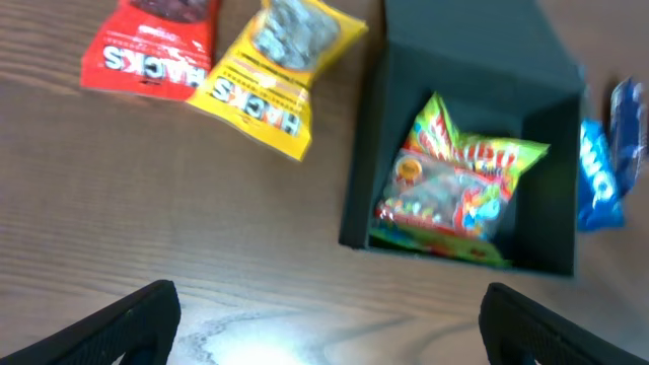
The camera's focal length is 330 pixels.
Moving straight along its axis, the tool tip reaches the level of the box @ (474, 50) after 10 inches.
Moving straight along its axis, the tool tip reaches the level of the blue Oreo packet @ (600, 214) after 9 inches.
The horizontal and vertical correction to target the box is 5 inches right and 2 inches up.
The blue Oreo packet @ (600, 214) is positioned to the gripper's right.
